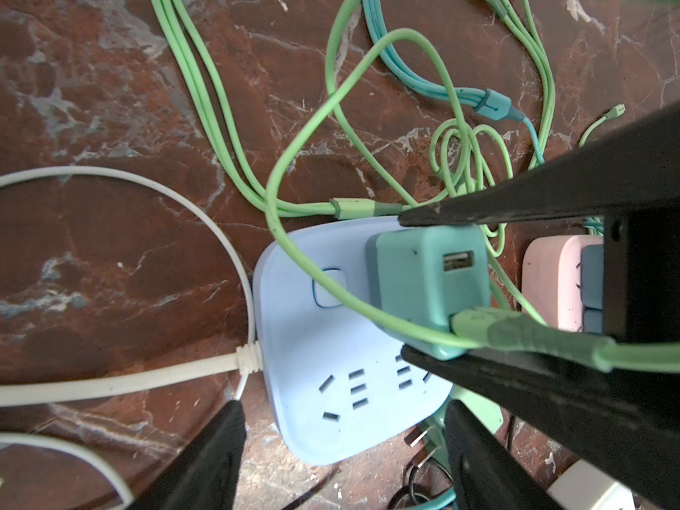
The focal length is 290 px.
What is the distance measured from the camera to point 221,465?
79mm

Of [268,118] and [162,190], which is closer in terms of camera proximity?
[162,190]

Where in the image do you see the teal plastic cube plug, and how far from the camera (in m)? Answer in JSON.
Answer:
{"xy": [420, 283], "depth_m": 0.092}

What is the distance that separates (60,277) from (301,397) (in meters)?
0.104

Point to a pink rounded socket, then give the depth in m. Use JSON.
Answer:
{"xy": [553, 283], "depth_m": 0.194}

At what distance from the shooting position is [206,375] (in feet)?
0.416

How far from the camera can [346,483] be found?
0.522ft

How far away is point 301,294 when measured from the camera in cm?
12.0

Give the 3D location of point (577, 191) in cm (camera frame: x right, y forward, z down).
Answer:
(5.7, 6.7, -1.4)

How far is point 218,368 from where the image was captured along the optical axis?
12.8 cm

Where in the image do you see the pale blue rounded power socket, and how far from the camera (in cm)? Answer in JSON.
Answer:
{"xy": [292, 335], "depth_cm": 11.8}

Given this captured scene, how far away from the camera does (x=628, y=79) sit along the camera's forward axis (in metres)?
0.293

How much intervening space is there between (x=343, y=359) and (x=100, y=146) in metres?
0.130

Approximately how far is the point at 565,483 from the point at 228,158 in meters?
0.333

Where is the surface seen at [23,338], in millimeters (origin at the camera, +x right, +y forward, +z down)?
(-117, 108, 29)

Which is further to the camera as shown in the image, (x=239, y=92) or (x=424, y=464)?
(x=424, y=464)

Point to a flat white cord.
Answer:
[116,384]

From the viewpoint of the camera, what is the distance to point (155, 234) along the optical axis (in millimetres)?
125

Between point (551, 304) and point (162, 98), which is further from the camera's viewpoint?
point (551, 304)

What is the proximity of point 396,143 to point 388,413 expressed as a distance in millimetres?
140

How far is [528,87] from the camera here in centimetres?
22.8
